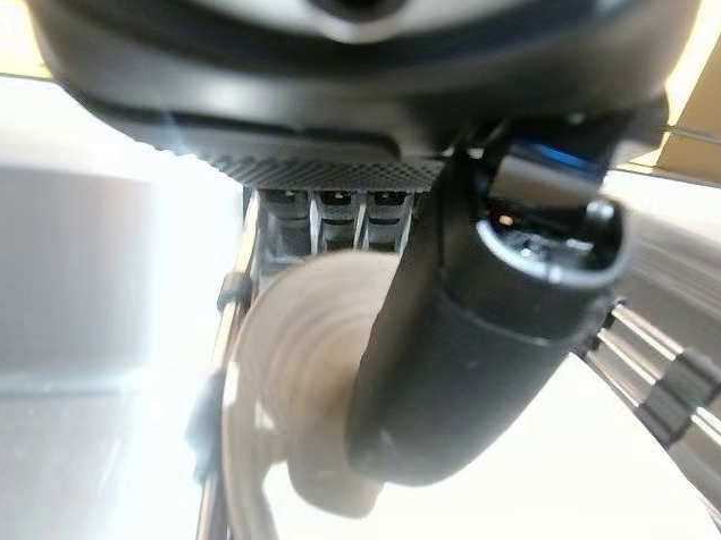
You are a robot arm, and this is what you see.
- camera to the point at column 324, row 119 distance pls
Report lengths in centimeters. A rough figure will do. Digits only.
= 5
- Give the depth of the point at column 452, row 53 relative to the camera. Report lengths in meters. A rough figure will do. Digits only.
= 0.05
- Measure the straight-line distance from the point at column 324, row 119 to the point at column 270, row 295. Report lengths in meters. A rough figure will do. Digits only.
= 0.06
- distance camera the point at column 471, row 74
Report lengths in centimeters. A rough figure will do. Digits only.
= 5
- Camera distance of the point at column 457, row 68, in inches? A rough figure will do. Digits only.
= 2
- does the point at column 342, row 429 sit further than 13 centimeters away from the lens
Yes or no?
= no
